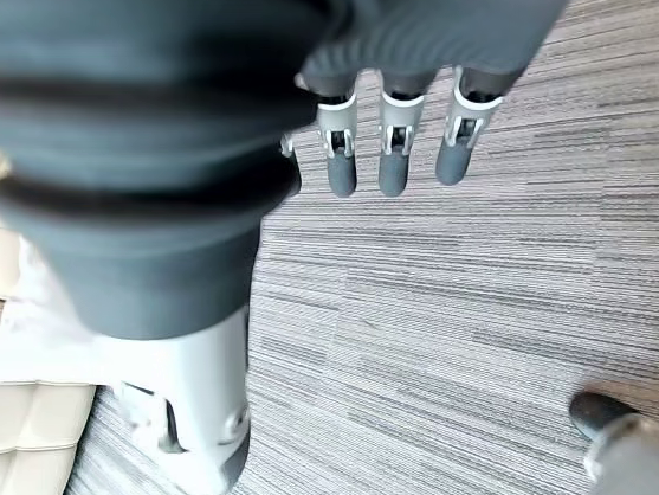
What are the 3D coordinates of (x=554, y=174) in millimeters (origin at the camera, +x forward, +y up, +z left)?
(635, 119, -372)

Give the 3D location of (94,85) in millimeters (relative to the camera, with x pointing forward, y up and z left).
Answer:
(41, 17, 25)

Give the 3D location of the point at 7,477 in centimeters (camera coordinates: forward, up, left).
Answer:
(95.2, -61.9, 86.6)

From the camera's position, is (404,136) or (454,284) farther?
(454,284)

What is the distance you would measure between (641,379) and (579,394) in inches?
3.06

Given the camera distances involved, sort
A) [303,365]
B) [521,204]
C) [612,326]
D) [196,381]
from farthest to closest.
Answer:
[303,365] → [521,204] → [612,326] → [196,381]

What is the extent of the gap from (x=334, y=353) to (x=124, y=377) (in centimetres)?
73.5

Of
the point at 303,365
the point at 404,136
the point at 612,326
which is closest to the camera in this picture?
the point at 404,136

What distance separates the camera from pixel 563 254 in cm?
59.6

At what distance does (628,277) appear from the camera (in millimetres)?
543

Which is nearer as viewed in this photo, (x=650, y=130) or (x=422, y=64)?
(x=422, y=64)

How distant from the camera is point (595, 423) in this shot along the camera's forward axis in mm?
464

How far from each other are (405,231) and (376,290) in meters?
0.133

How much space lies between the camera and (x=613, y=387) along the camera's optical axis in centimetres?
51.6

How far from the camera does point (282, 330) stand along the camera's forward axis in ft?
2.821

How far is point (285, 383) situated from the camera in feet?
2.669

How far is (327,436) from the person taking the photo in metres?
0.724

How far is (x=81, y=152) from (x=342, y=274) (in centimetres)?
77.9

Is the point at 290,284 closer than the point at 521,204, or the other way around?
the point at 521,204

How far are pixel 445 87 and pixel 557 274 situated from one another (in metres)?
0.451

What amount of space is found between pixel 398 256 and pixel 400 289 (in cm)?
6.9

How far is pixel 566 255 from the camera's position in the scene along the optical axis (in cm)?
59.4

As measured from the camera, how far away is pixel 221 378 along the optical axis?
0.226 feet
